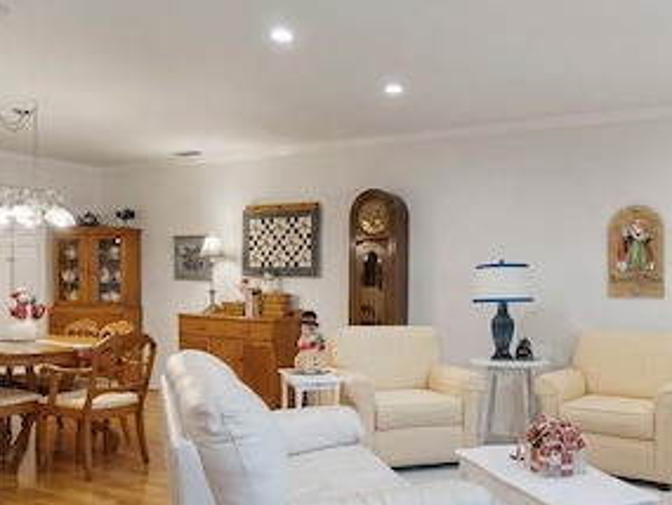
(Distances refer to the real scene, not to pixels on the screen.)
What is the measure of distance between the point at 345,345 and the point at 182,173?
3.55 meters

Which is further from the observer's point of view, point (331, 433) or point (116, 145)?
point (116, 145)

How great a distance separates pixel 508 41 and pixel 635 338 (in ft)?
7.41

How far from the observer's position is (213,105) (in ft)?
17.5

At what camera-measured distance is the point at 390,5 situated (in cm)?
334

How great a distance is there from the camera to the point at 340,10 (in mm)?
3431

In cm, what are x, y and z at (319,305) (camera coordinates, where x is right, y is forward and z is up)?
(-13, 663, -51)

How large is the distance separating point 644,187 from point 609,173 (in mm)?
288

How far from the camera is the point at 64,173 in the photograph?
26.5 ft

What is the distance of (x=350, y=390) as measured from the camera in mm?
4459

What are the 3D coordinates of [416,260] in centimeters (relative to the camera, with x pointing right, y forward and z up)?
(71, 602, -8)

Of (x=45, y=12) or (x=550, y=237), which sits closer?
(x=45, y=12)

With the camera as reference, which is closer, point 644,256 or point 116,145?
point 644,256

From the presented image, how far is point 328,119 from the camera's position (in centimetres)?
567

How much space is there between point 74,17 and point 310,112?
2093mm

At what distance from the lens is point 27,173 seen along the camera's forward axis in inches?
303

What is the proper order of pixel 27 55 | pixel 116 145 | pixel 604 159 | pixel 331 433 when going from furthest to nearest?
pixel 116 145
pixel 604 159
pixel 27 55
pixel 331 433

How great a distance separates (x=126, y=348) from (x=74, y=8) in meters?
2.13

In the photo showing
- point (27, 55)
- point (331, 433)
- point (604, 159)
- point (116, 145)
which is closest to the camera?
point (331, 433)

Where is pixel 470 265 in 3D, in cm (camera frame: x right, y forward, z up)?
(112, 573, -11)

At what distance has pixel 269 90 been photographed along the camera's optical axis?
4.90 meters

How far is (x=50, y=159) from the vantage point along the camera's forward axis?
25.9ft

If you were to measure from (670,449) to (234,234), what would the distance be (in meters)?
4.71
